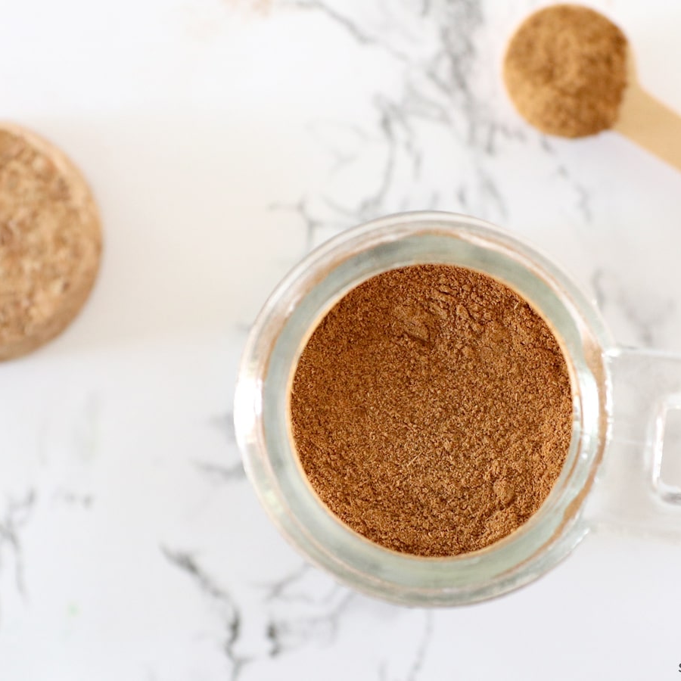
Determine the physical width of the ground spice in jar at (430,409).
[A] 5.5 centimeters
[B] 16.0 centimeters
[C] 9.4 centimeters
[A]
